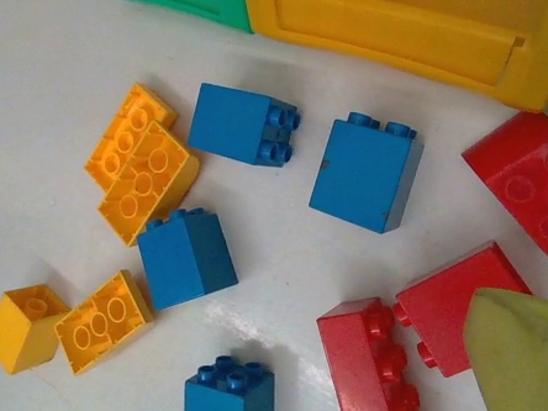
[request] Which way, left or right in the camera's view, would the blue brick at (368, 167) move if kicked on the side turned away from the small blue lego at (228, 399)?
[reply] left
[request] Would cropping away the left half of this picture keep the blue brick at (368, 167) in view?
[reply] yes
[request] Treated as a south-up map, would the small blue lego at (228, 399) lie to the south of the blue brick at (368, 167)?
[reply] no
